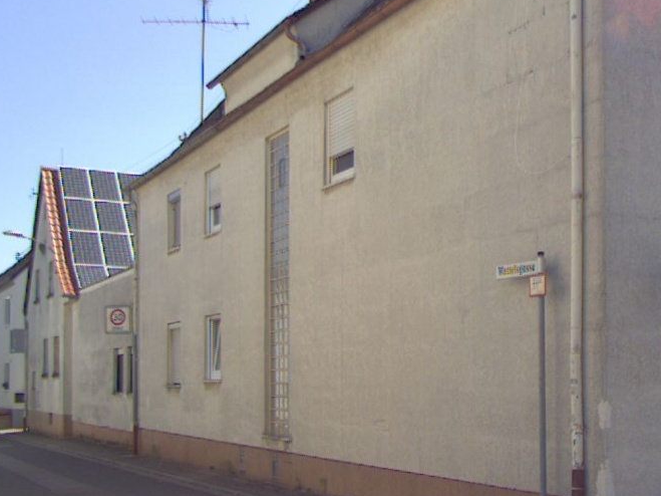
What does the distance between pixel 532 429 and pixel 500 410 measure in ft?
2.71

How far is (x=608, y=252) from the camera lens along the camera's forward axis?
29.0ft

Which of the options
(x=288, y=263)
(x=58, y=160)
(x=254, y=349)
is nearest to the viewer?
(x=288, y=263)

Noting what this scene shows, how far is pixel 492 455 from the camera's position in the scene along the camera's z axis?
9.93 metres

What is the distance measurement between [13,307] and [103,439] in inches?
719

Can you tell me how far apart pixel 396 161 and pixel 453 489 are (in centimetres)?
392

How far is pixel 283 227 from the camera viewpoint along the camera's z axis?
15307 millimetres

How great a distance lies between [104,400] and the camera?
2732 cm

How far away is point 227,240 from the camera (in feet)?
57.9

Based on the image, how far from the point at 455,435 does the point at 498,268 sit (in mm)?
2004

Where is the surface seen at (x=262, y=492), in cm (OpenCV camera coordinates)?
(-97, 333, 1390)

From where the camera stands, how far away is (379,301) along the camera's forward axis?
12.4 meters

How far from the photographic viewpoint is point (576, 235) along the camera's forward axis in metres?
8.97

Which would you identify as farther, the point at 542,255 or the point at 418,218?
the point at 418,218

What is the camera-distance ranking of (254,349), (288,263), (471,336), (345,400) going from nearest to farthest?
1. (471,336)
2. (345,400)
3. (288,263)
4. (254,349)

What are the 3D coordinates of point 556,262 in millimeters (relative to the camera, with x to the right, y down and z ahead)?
(2143, 124, 9248)

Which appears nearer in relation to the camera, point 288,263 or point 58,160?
point 288,263

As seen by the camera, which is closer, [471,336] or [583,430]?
[583,430]

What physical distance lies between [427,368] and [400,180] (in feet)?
7.43

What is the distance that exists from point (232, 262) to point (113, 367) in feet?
35.9

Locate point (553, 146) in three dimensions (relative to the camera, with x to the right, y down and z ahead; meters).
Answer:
(2.13, -0.93, 9.38)

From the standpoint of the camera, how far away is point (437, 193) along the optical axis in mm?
11277

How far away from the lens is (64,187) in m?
35.9
